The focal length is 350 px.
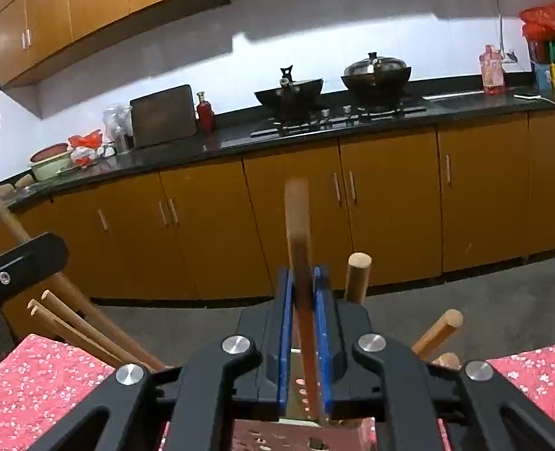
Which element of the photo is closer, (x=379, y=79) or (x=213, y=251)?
(x=379, y=79)

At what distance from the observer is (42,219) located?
1.520m

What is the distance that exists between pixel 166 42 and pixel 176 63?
0.492 ft

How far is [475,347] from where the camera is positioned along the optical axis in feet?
3.363

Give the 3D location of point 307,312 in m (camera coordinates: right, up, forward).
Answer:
(0.010, -0.030, 0.115)

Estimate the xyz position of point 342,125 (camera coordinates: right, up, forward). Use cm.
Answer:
(24.1, 37.3, 123.8)

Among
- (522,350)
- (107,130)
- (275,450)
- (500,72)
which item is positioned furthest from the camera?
(107,130)

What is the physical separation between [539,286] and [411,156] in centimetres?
82.0

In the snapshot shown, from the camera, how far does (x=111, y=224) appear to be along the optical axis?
61.52 inches

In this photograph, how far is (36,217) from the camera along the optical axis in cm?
148.6

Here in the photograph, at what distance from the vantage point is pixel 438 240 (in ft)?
4.335

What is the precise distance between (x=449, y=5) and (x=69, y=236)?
2.387 metres

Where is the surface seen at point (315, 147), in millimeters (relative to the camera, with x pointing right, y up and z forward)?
(138, 288, 1255)

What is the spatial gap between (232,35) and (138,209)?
1.024 meters

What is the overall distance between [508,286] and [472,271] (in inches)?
7.91

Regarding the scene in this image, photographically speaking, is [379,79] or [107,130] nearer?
[379,79]

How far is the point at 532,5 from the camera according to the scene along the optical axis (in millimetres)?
1233

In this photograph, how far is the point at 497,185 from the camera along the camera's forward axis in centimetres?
117.9

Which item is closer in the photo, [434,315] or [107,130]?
[434,315]

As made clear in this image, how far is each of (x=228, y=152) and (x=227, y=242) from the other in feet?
1.281

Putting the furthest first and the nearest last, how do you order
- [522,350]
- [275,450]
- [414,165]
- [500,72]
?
[500,72], [414,165], [522,350], [275,450]

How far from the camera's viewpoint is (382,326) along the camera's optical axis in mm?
1280

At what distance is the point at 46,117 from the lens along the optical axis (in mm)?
2048
